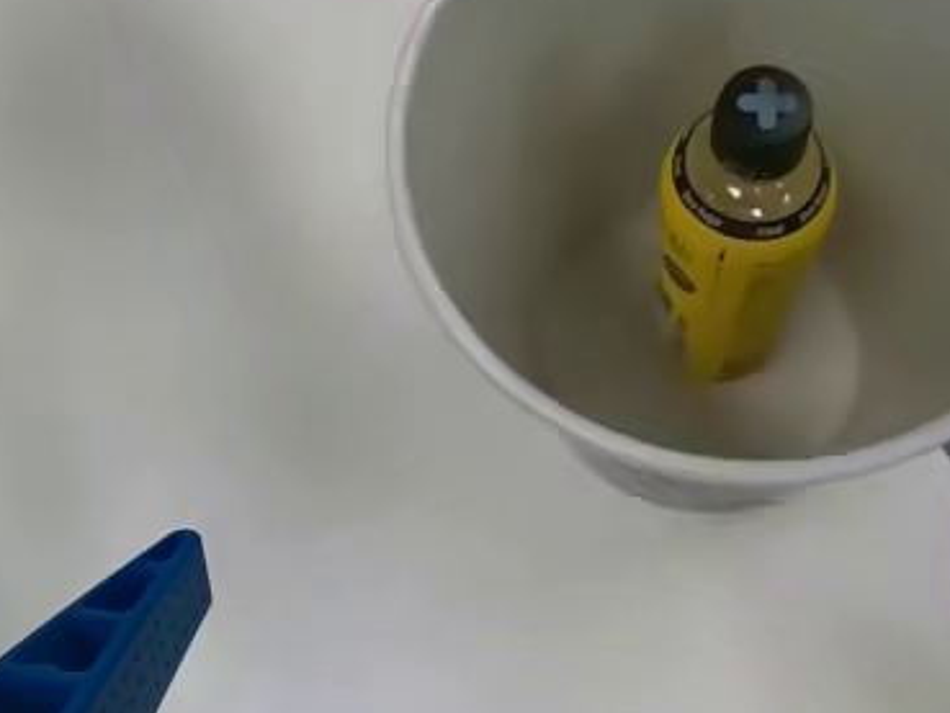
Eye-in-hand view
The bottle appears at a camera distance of 13.2 inches.
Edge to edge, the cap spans 1.2 inches.
